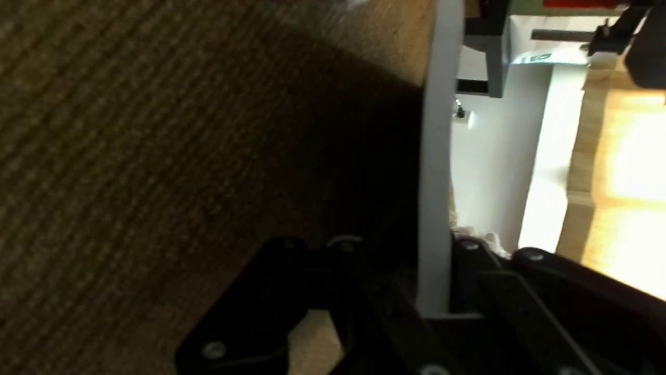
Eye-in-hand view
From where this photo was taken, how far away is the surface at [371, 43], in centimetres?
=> Close to 19.1 centimetres.
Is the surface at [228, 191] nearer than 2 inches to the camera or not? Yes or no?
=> no
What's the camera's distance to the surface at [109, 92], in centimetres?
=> It's 8.9 centimetres away.
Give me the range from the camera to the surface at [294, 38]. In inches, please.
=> It's roughly 5.5 inches from the lens.
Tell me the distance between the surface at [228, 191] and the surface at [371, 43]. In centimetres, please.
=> ~11.1 centimetres
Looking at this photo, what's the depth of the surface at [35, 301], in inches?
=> Maybe 3.3 inches.
